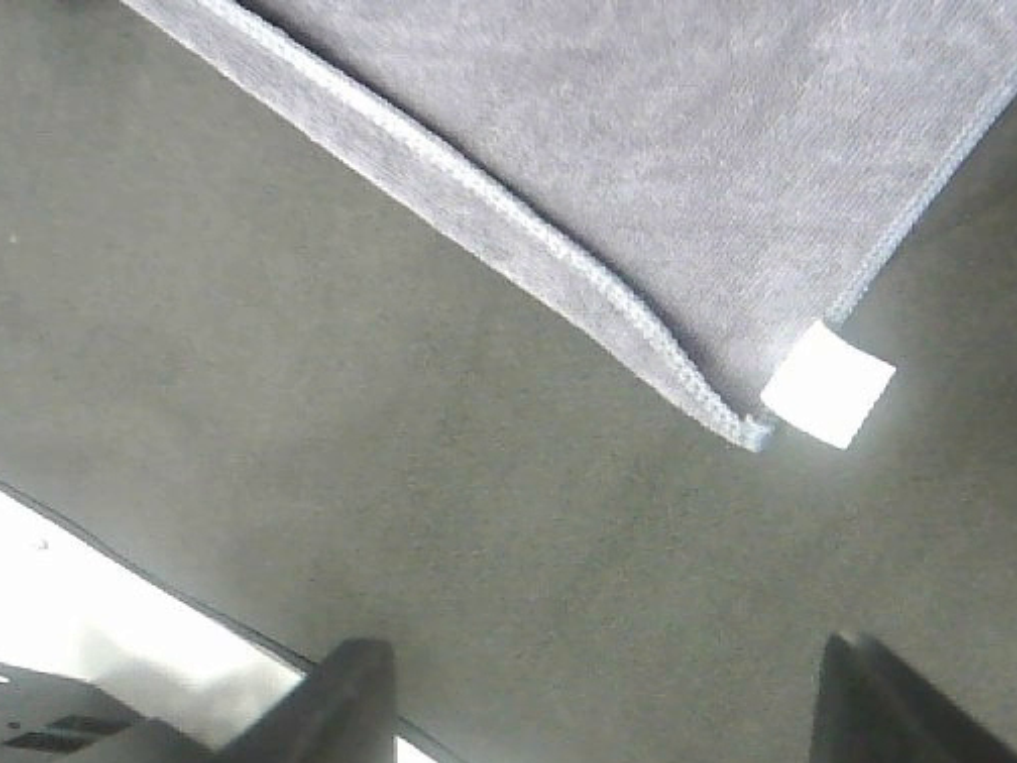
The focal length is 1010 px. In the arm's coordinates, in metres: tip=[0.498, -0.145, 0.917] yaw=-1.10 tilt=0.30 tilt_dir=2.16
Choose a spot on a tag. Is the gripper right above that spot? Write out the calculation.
Tag: pixel (828, 386)
Where the gripper would land: (771, 334)
Offset right in the picture: about 0.016 m
Offset up in the picture: about -0.012 m
Picture right, in the arm's axes = (cos(yaw), sin(yaw)) = (cos(-1.10), sin(-1.10)) = (0.454, -0.891)
Picture up, in the arm's axes = (-sin(yaw), cos(yaw)) = (0.891, 0.454)
Move = offset right * picture right + offset up * picture up = 0.016 * (0.454, -0.891) + (-0.012) * (0.891, 0.454) = (-0.003, -0.020) m
New position = tip + move = (0.498, -0.145) + (-0.003, -0.020) = (0.495, -0.165) m
Distance to move = sqrt((-0.003)^2 + (-0.020)^2) = 0.02022 m
Lined up (within 0.02 m)? 0.02022 >= 0.02, so no
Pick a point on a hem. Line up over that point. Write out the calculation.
Hem: pixel (586, 279)
Where the gripper would land: (771, 334)
Offset right in the picture: about -0.051 m
Offset up in the picture: about 0.012 m
Picture right, in the arm's axes = (cos(yaw), sin(yaw)) = (cos(-1.10), sin(-1.10)) = (0.454, -0.891)
Picture up, in the arm's axes = (-sin(yaw), cos(yaw)) = (0.891, 0.454)
Move = offset right * picture right + offset up * picture up = -0.051 * (0.454, -0.891) + 0.012 * (0.891, 0.454) = (-0.012, 0.051) m
New position = tip + move = (0.498, -0.145) + (-0.012, 0.051) = (0.486, -0.094) m
Distance to move = sqrt((-0.012)^2 + 0.051^2) = 0.052 m
Lined up to begin with (within 0.02 m)? 0.052 >= 0.02, so no
